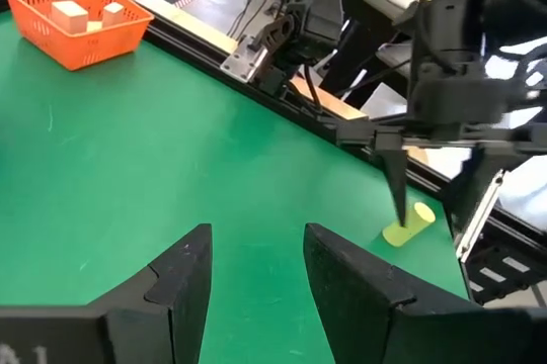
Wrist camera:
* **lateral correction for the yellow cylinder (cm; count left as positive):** -22.6
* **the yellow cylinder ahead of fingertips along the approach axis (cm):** 26.7
